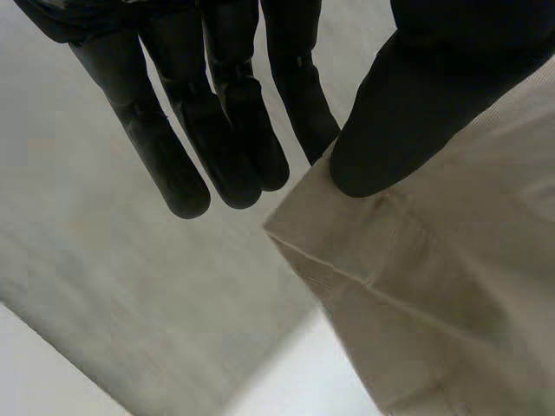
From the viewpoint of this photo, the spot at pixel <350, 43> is 0.69 m away.
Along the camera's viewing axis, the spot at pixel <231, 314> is 0.64 m out.
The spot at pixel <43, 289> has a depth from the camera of 0.57 m.
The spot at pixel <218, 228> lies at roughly 0.63 m from the camera.
